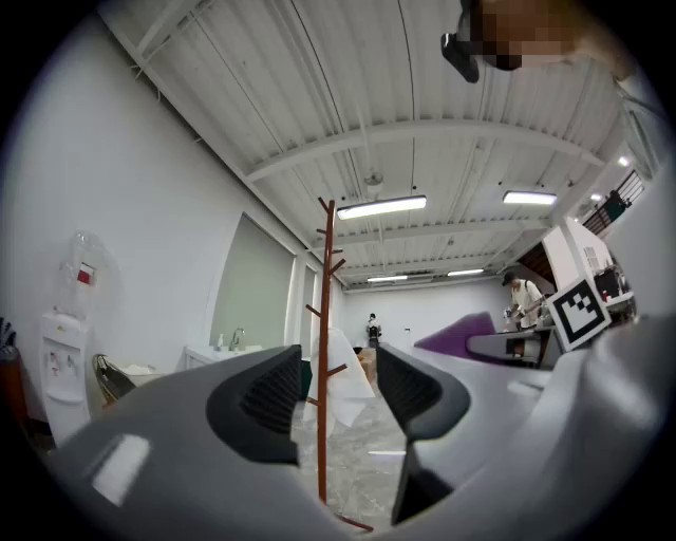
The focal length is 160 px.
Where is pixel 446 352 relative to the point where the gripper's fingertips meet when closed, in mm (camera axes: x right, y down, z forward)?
(155, 75, 92)

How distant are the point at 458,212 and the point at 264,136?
299.1cm

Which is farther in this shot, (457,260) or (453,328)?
(457,260)

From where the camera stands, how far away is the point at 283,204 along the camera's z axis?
2275 millimetres

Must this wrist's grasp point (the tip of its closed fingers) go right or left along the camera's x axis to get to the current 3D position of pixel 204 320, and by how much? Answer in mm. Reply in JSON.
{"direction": "left", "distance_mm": 1283}

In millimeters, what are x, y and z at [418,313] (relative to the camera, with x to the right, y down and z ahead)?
(2311, 1296, 4315)

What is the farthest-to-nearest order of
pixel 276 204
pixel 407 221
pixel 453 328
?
1. pixel 407 221
2. pixel 276 204
3. pixel 453 328

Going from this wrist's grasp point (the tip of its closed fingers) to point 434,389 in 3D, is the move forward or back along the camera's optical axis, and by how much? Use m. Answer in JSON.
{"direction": "back", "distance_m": 0.062}

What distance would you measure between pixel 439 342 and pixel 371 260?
390.2 cm

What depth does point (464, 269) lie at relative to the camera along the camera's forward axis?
371.9cm

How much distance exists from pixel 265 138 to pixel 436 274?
15.750 ft

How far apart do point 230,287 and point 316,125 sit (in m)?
1.95

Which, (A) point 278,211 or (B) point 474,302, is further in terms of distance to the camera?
(B) point 474,302

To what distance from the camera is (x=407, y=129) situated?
1083 millimetres

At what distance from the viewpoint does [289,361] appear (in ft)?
0.26

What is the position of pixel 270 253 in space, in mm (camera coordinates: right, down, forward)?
(-1106, -260, 2417)

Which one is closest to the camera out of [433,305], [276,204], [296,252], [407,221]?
[276,204]

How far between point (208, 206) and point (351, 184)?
1702 millimetres

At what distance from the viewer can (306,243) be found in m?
3.00

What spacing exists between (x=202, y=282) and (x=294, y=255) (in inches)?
77.19

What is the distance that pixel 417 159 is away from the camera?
1519 mm

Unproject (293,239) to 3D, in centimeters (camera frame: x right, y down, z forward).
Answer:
(-90.2, -57.7, 295.4)

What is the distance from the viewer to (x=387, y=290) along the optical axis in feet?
15.55

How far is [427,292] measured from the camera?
4.41m

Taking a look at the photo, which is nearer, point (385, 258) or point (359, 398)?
point (359, 398)

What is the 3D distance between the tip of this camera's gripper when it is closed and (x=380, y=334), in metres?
4.87

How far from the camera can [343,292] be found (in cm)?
507.5
